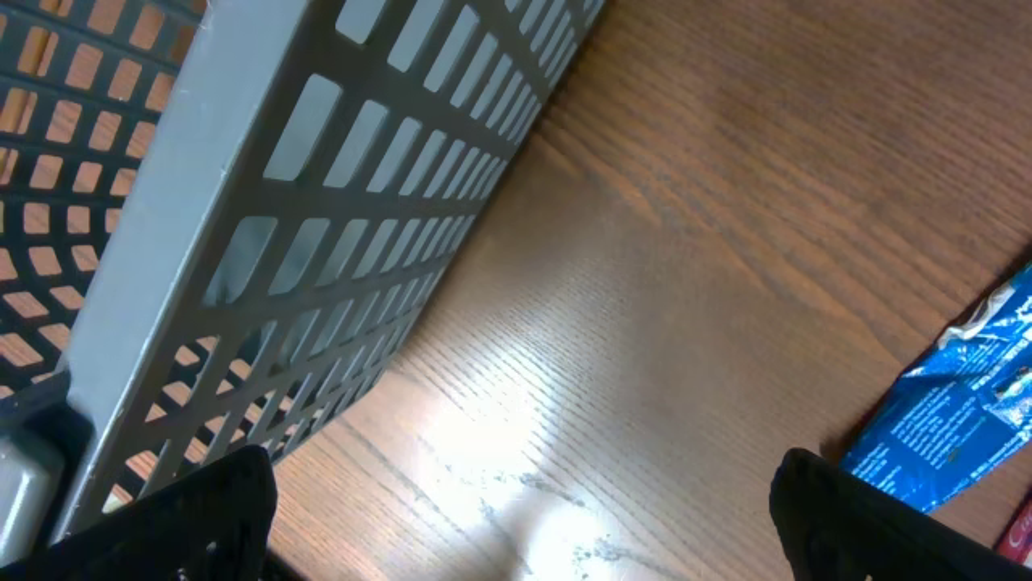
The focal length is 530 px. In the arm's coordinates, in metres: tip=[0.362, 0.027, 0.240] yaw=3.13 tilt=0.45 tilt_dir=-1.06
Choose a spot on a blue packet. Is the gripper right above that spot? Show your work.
Blue packet: pixel (952, 425)
Going straight down, the gripper lands at: (607, 317)
Error right in the image ≈ 0.184 m
Error up in the image ≈ -0.047 m
Image right, in the arm's axes = (cos(yaw), sin(yaw)) = (cos(3.13), sin(3.13)) = (-1.000, 0.012)
Image up, in the arm's axes = (-sin(yaw), cos(yaw)) = (-0.012, -1.000)
Move = error right × image right + error up × image up = 0.184 × (-1.000, 0.012) + (-0.047) × (-0.012, -1.000) = (-0.183, 0.049) m
Goal = tip + move = (0.362, 0.027) + (-0.183, 0.049) = (0.179, 0.076) m
Distance to move = √((-0.183)² + 0.049²) = 0.189 m
Lined up (within 0.02 m)? 0.189 ≥ 0.02, so no
